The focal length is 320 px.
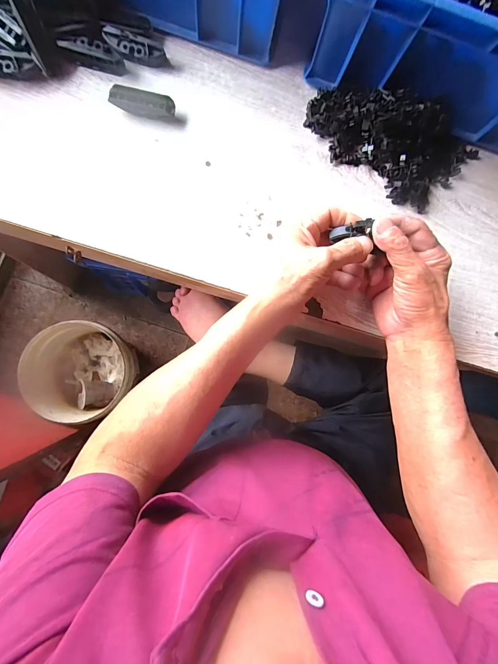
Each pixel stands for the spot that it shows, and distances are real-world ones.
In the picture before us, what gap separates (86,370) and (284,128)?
88.9cm

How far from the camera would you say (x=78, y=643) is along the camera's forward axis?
0.538 ft

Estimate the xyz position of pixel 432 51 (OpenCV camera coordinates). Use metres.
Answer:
(0.193, -0.295, 0.335)

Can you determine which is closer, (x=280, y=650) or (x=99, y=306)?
(x=280, y=650)

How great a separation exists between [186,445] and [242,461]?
0.068m

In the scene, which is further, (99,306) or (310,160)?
(99,306)

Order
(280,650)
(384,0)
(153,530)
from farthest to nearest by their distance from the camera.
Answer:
(384,0)
(153,530)
(280,650)

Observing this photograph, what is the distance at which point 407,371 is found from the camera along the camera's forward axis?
320 millimetres

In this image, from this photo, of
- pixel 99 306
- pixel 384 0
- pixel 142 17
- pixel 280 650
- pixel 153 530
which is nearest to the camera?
pixel 280 650

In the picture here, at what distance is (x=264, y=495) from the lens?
311 millimetres

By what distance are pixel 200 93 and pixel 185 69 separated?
0.034 meters

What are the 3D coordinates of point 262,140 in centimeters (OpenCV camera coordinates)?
(1.7, -23.5, 39.1)

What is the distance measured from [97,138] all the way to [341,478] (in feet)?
1.555

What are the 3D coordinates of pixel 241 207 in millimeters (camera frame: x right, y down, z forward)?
(-9, -148, 378)

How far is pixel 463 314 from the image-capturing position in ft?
1.300

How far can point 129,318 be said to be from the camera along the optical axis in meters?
1.099

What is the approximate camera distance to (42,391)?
882mm

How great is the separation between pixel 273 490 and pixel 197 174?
1.178 ft

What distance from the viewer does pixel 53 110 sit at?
1.175 feet

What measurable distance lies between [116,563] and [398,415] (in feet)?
0.930

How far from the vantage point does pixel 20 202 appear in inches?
13.69

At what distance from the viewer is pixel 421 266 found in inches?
11.56

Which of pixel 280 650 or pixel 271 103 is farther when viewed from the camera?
pixel 271 103
